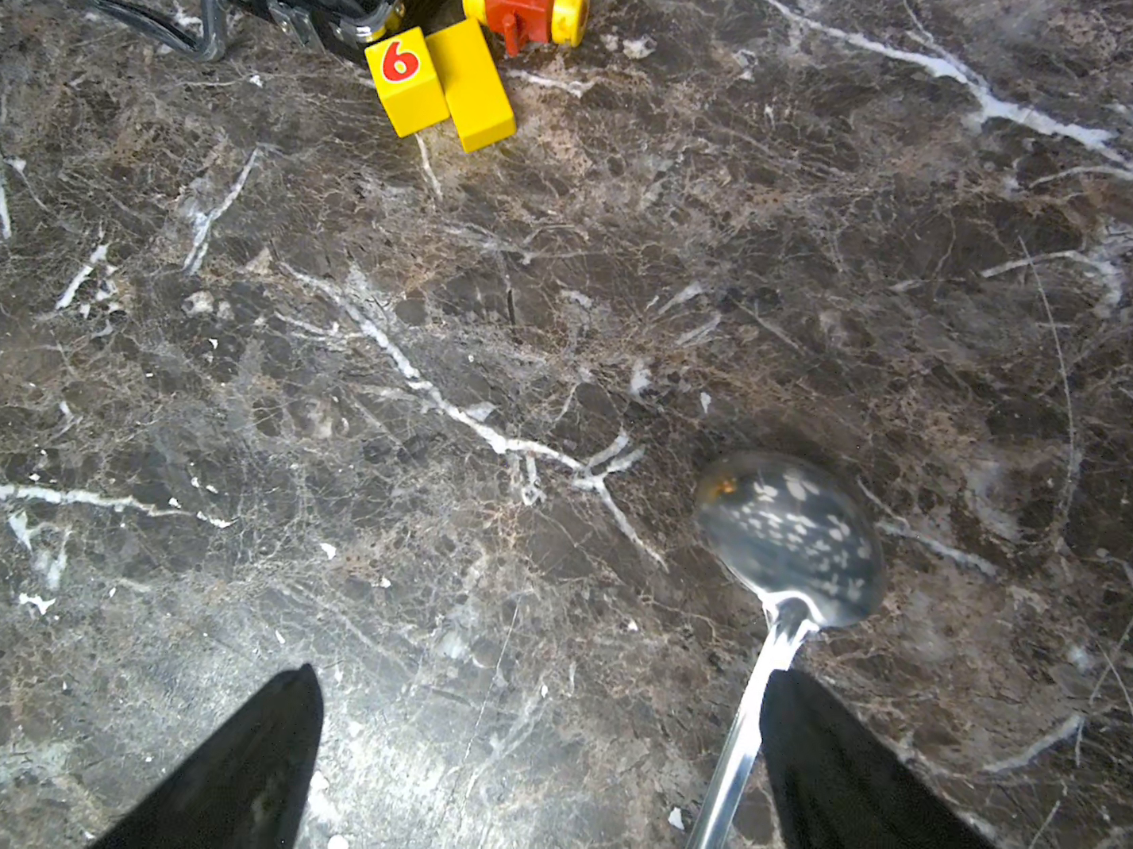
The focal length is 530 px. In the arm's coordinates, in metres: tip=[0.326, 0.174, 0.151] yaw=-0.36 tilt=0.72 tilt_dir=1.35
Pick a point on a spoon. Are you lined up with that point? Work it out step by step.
Spoon: pixel (793, 548)
Where the gripper would land if lowered straight down: (575, 596)
Error right in the picture: about 0.082 m
Error up in the picture: about 0.020 m
Picture right, in the arm's axes = (cos(yaw), sin(yaw)) = (cos(-0.36), sin(-0.36)) = (0.936, -0.352)
Picture up, in the arm's axes = (-sin(yaw), cos(yaw)) = (0.352, 0.936)
Move = error right * picture right + error up * picture up = 0.082 * (0.936, -0.352) + 0.020 * (0.352, 0.936) = (0.084, -0.010) m
Goal = tip + move = (0.326, 0.174) + (0.084, -0.010) = (0.410, 0.164) m
Distance to move = sqrt(0.084^2 + (-0.010)^2) = 0.085 m
Lined up (within 0.02 m)? 0.085 >= 0.02, so no
